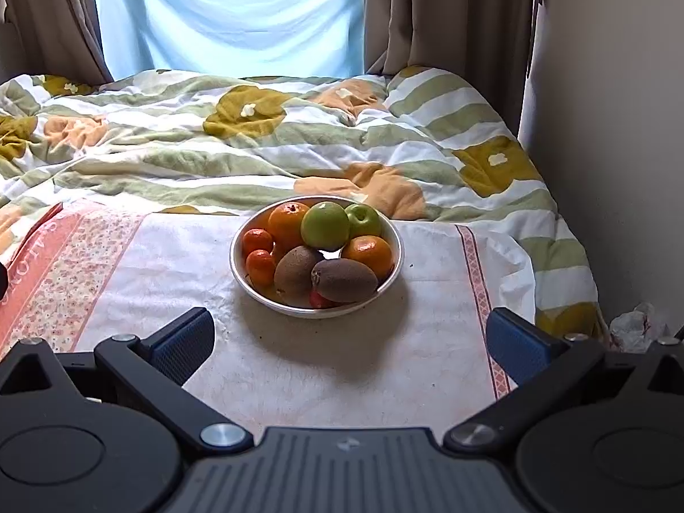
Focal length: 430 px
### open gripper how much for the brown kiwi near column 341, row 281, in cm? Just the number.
4.4

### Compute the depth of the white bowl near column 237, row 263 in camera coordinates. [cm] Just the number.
46.5

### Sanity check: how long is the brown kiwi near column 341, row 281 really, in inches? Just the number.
2.6

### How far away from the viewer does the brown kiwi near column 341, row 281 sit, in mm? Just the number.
413

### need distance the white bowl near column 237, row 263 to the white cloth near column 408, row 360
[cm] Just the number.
21.4

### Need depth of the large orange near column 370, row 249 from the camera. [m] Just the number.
0.458

